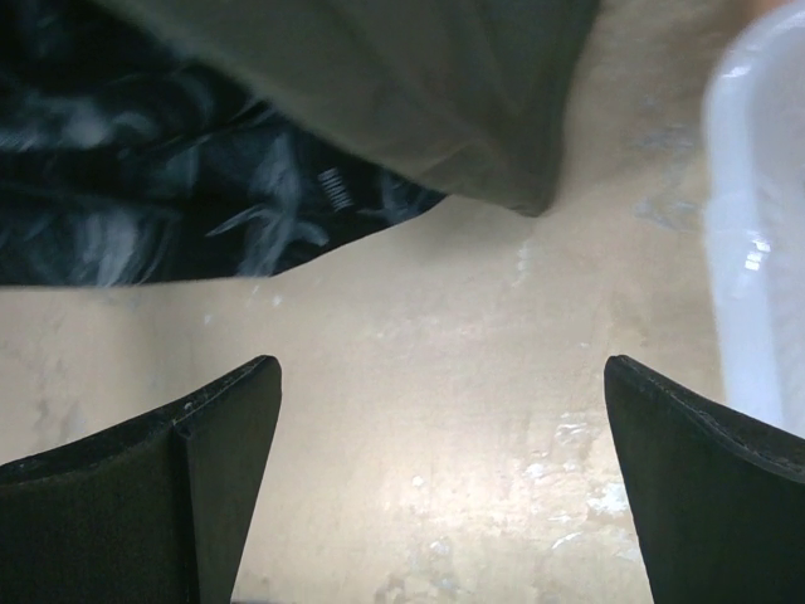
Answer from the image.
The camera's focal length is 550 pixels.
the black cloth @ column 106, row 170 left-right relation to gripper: Left
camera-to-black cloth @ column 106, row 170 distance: 22.4 cm
